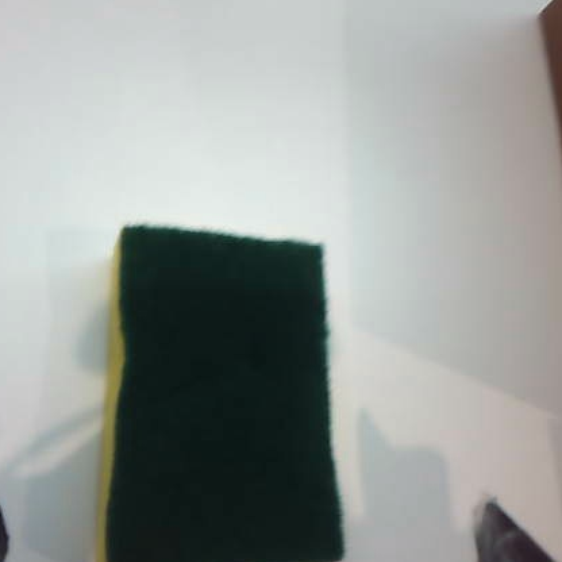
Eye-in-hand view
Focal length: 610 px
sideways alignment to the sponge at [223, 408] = left: 1.4 centimeters
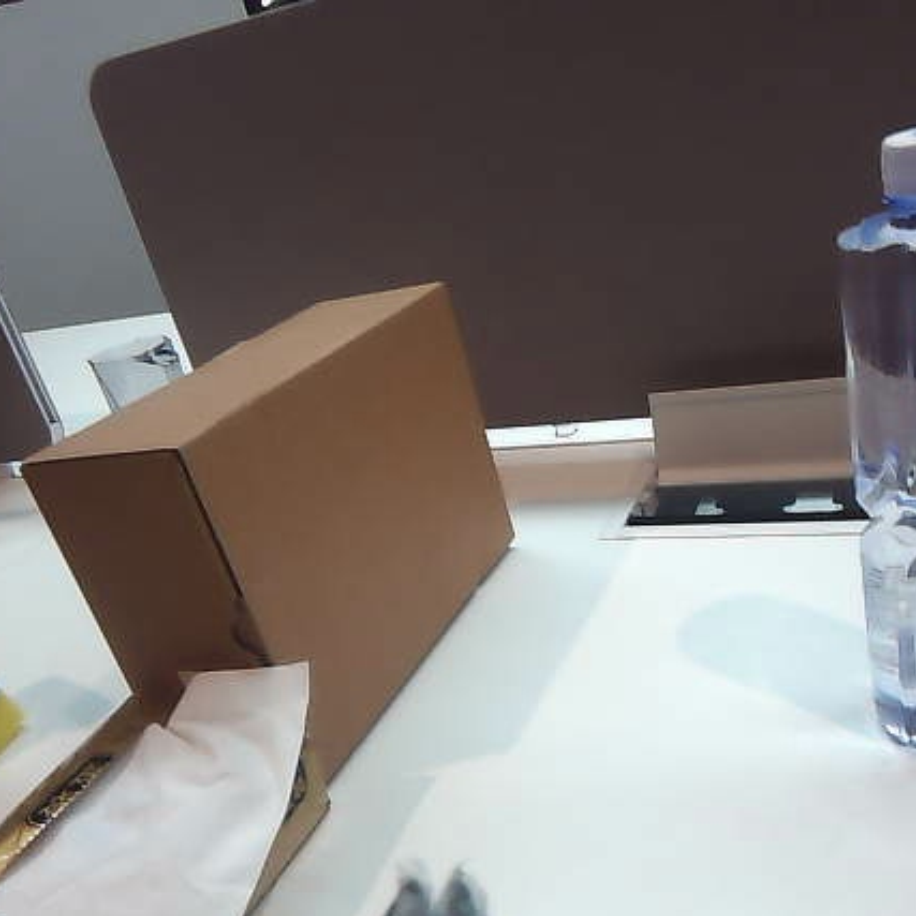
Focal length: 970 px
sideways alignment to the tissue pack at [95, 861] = left: 15.2 centimeters
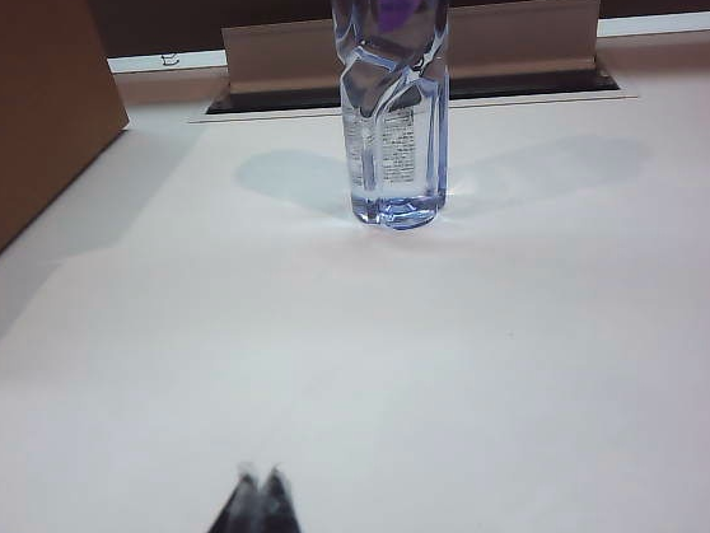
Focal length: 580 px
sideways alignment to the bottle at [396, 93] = right: 4.6 centimeters
